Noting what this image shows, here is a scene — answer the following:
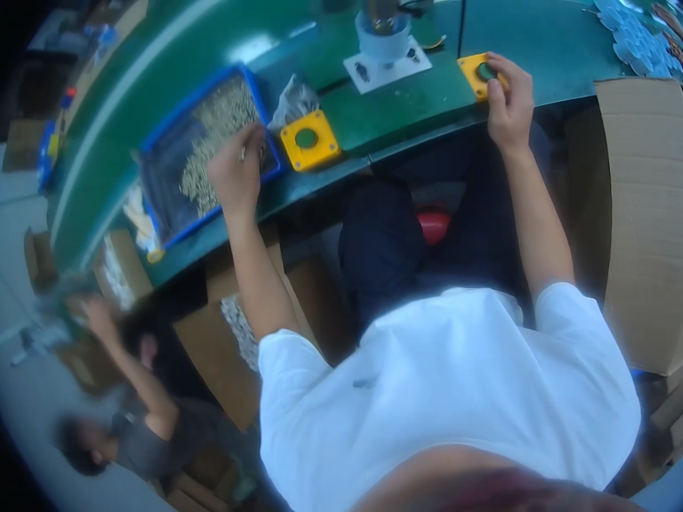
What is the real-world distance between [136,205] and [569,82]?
36.55 inches

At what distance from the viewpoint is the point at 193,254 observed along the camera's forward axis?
0.485m

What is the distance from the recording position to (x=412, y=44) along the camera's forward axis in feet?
0.806

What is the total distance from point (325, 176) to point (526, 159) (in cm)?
30.3

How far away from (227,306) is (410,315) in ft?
2.683

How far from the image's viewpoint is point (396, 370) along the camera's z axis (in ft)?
1.022

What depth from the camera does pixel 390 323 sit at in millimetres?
436

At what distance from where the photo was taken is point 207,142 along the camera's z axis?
405 mm

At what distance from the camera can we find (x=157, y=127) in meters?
0.428

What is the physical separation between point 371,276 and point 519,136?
0.349 meters

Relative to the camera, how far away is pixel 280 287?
0.441m

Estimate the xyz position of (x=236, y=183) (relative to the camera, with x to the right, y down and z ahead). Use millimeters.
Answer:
(-141, -95, 320)

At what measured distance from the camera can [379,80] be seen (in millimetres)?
271

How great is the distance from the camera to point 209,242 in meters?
0.470

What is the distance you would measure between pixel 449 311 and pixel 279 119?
393 millimetres

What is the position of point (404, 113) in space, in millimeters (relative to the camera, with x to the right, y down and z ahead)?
(72, -176, 281)

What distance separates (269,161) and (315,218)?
764mm

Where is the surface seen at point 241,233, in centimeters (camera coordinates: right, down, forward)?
(-14.3, -3.1, 35.4)
